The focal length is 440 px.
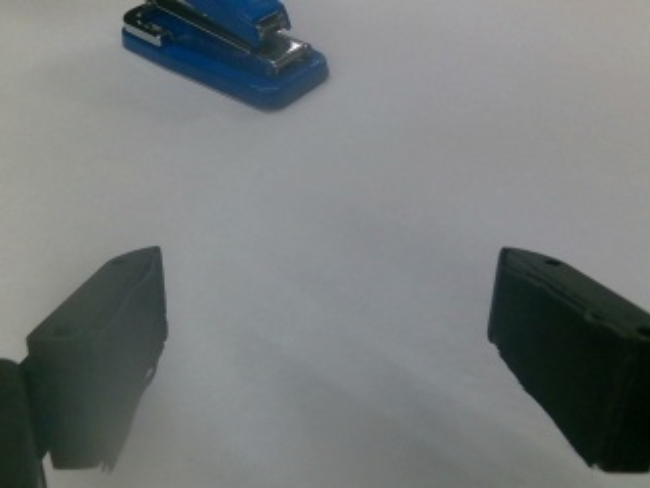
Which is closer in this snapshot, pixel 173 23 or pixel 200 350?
pixel 200 350

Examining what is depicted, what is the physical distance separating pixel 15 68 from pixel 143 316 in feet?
0.840

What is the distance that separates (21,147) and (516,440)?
9.23 inches

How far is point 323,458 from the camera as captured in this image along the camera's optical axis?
0.385ft

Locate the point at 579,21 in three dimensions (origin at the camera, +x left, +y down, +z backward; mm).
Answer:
(-151, -132, -274)

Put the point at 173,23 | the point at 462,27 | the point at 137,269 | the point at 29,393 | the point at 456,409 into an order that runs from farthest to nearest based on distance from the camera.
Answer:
the point at 462,27 > the point at 173,23 > the point at 456,409 > the point at 137,269 > the point at 29,393

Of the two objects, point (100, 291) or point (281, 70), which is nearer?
point (100, 291)

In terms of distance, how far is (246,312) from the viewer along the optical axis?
0.476 ft

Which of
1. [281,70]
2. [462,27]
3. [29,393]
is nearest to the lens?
[29,393]

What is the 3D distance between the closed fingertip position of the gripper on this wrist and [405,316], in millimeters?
45

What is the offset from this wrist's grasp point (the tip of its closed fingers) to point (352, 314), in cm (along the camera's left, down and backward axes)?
(-1.0, 1.4, -3.3)

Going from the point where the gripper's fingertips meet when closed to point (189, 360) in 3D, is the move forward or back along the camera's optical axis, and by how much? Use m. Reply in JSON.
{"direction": "forward", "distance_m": 0.021}

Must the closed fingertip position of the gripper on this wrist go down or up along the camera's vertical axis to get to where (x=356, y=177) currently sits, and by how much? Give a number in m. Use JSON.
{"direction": "up", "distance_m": 0.036}

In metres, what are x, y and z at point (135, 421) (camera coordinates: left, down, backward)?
(0.054, 0.051, -0.121)

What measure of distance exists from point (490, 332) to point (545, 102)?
166mm

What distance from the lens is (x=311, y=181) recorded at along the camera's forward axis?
185mm

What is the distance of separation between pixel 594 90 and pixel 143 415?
0.806ft

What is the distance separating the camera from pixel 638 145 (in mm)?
200

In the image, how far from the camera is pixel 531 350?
8.7 cm

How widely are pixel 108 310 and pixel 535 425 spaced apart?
0.114 metres

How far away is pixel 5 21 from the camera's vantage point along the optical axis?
0.942ft

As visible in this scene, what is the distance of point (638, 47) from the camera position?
0.254m

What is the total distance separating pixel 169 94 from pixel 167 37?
40mm

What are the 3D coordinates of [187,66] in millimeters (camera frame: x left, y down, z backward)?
(74, -96, -233)

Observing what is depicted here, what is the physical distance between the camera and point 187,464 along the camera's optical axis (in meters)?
0.115

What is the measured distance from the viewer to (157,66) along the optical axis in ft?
0.810

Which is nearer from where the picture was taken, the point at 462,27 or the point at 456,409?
the point at 456,409
